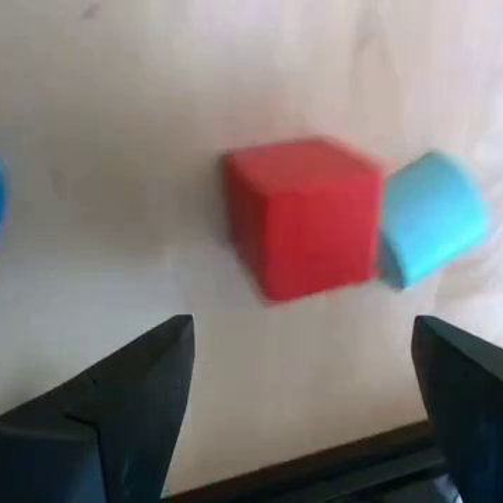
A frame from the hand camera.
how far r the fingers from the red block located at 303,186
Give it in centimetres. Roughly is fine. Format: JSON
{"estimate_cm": 4}
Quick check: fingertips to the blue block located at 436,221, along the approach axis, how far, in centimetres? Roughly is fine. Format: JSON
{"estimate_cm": 3}
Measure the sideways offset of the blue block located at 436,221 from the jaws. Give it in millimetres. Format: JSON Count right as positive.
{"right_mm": 41}
